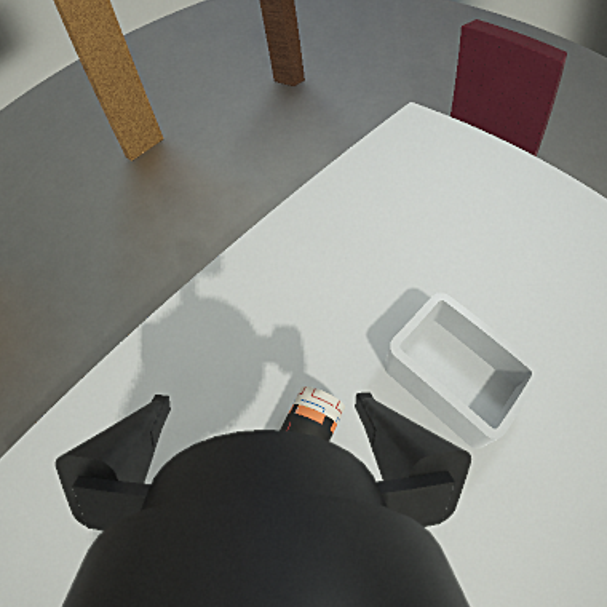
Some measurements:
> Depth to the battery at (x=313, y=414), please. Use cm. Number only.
22.7
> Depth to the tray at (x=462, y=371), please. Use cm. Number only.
26.4
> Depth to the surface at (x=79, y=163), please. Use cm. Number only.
168.8
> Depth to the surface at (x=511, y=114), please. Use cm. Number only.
109.7
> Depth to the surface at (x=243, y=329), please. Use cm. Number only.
30.0
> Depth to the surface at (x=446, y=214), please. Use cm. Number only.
35.2
